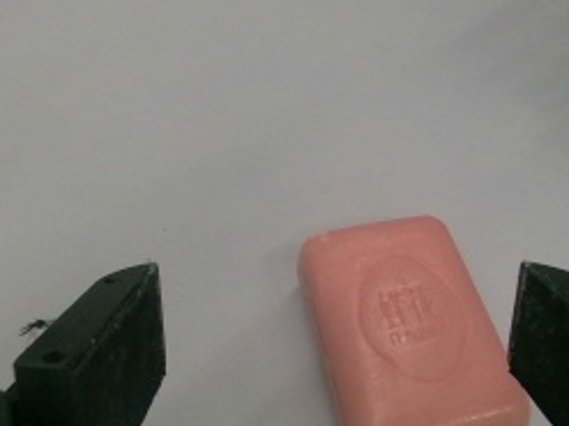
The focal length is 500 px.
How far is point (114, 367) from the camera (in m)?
0.076
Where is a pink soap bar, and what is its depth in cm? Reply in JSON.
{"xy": [434, 404], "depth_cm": 13.7}
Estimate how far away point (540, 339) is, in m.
0.090
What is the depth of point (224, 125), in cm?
22.9
